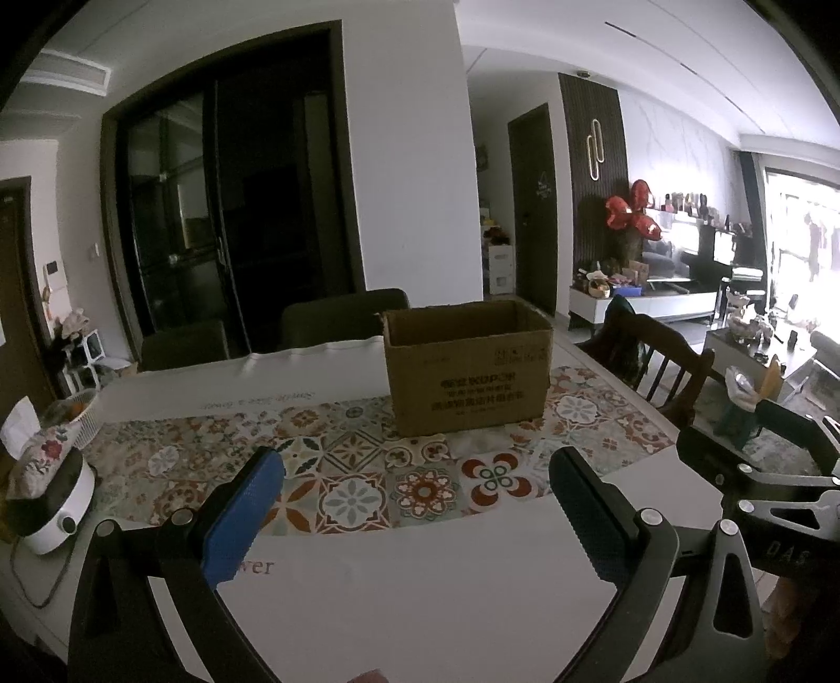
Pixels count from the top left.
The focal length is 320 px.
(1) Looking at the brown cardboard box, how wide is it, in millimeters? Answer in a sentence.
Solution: The brown cardboard box measures 226 mm across.
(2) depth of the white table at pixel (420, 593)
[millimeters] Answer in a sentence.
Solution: The white table sits 246 mm from the camera.
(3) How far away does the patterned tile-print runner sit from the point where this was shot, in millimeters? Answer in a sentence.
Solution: The distance between the lens and the patterned tile-print runner is 398 mm.
